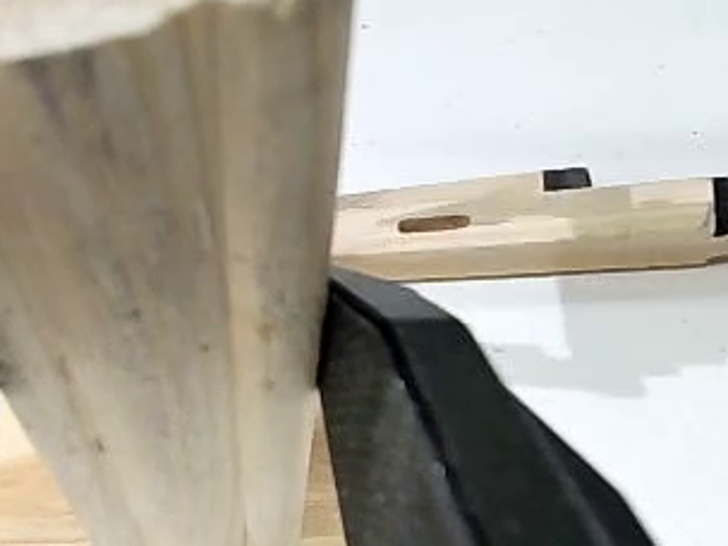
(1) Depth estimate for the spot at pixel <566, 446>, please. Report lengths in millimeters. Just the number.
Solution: 67
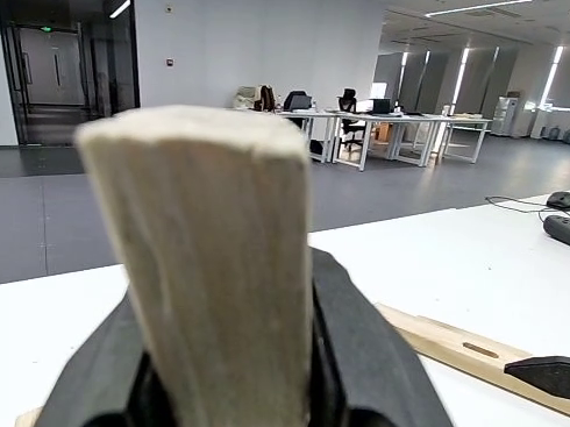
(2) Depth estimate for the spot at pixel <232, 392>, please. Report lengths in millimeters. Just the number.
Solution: 58
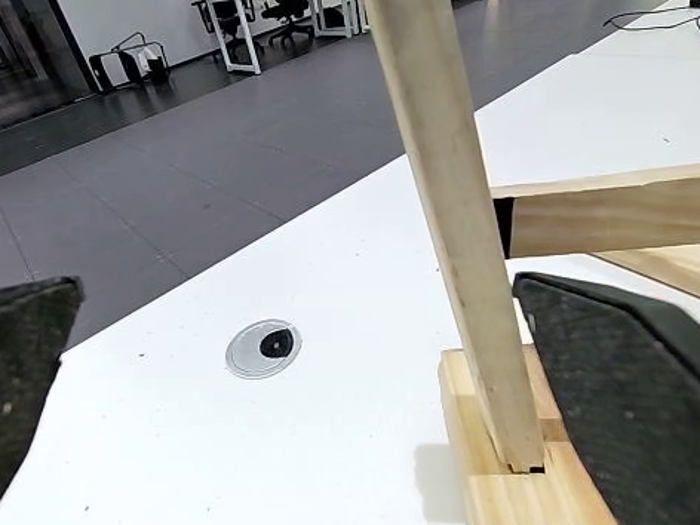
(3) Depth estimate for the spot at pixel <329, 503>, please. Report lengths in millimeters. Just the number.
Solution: 243
